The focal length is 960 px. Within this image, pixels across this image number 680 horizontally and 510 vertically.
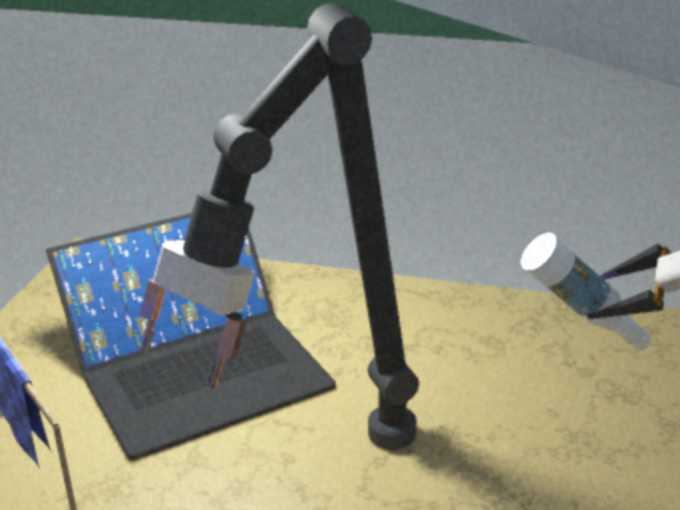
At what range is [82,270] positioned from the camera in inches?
62.68

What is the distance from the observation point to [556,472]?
1.37 m

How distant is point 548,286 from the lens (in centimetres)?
130.4

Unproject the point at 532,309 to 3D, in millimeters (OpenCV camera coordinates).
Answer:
(352, 101, 1741)

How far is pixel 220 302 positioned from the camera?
1161 millimetres

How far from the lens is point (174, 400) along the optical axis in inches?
59.27

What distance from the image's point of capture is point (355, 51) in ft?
3.58

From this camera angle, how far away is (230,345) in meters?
1.19

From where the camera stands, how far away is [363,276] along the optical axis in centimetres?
127.8

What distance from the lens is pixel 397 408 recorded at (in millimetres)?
1392
